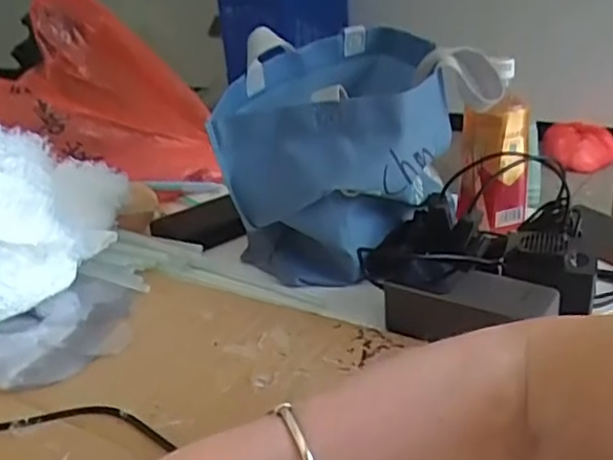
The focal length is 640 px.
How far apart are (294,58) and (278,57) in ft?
0.094

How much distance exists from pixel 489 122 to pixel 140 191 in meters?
0.407

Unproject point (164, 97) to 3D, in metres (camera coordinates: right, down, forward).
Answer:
(-0.221, -0.207, 1.013)

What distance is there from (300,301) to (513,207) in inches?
10.02

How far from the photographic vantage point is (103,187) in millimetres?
698

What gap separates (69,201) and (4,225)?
3.93 inches

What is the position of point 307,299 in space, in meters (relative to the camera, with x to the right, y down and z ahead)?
(0.001, 0.065, 0.595)

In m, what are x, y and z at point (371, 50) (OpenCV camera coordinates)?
(0.069, -0.191, 0.682)

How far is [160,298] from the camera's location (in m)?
0.611

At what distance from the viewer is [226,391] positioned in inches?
18.82

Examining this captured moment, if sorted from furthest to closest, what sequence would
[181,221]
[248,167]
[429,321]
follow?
1. [181,221]
2. [248,167]
3. [429,321]

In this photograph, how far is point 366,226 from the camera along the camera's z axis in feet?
1.979

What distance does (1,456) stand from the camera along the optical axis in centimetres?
43.0

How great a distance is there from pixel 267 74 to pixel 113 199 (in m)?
0.226

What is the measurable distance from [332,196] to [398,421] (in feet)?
0.974

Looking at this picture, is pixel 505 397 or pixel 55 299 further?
pixel 55 299

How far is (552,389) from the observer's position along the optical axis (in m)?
0.299

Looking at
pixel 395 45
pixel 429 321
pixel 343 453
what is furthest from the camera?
pixel 395 45

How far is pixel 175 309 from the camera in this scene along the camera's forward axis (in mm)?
597

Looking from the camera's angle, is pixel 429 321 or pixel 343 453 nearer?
pixel 343 453

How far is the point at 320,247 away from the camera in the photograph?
1.990 ft

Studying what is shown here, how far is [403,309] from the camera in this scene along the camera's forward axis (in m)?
0.511

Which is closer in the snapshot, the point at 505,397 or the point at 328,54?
the point at 505,397
